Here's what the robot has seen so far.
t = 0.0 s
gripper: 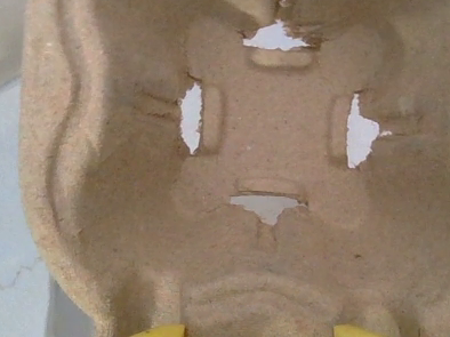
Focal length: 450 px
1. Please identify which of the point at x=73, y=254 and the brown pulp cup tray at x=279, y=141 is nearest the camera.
the point at x=73, y=254
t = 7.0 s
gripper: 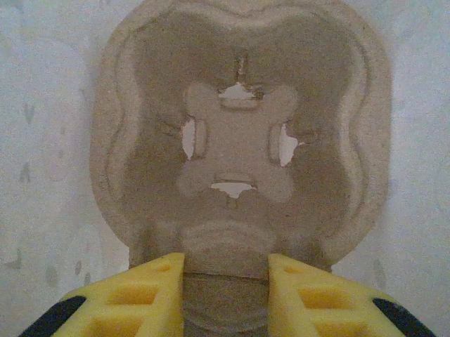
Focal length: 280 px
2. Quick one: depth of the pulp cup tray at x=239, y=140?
around 4.8 inches
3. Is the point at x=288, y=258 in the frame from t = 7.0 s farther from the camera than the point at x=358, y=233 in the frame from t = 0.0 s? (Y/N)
N
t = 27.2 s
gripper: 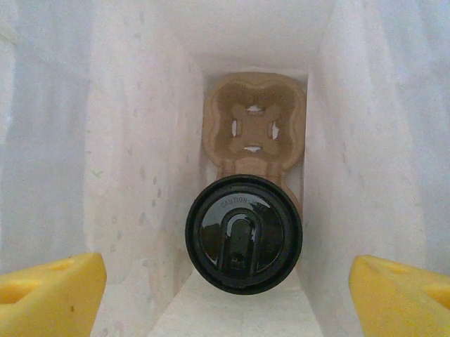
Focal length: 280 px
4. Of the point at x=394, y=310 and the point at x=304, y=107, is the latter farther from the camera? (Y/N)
Y
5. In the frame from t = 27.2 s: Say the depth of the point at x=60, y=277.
around 2.8 inches
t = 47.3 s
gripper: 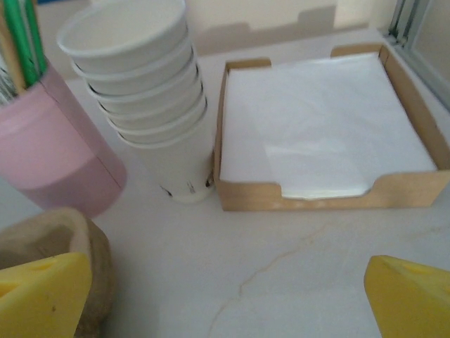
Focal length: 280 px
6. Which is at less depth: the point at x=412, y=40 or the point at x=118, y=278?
the point at x=118, y=278
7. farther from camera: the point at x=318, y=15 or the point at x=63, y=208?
the point at x=318, y=15
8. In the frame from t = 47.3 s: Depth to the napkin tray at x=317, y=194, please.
around 10.1 inches
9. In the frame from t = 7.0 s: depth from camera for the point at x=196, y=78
around 4.7 inches
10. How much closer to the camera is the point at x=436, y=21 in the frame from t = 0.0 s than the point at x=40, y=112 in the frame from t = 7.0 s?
4.4 inches
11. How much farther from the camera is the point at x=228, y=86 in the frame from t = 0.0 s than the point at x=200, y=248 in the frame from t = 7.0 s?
1.2 inches
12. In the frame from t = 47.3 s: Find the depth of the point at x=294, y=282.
around 9.5 inches
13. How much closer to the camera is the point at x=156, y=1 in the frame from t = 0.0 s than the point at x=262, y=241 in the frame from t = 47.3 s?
6.6 inches
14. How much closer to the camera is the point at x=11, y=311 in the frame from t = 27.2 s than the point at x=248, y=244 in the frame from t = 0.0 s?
1.8 inches
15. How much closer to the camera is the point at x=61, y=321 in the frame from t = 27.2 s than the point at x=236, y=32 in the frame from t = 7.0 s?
1.3 inches
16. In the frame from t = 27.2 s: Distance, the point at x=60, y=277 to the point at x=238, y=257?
around 5.8 inches
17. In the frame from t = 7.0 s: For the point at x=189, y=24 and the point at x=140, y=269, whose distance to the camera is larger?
the point at x=189, y=24
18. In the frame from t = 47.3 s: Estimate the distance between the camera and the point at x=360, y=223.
around 10.4 inches
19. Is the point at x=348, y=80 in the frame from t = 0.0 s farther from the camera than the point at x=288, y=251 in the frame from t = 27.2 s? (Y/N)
N
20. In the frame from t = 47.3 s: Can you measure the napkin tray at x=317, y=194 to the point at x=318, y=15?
around 15.1 inches
